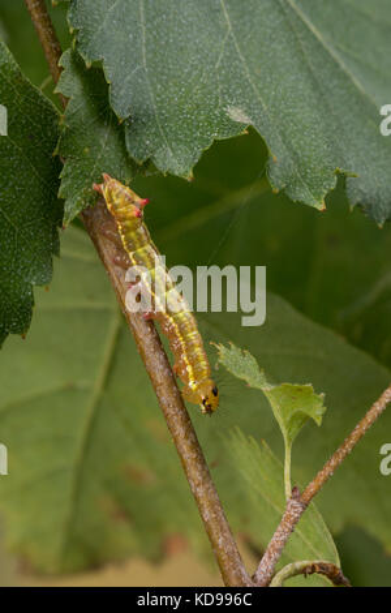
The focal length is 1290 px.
Operator: How far apart are the brown branch @ (171, 407) and the green leaf @ (87, 136) in real space, point to point?
(A) 0.043 m
(B) 0.027 m
Robot: B
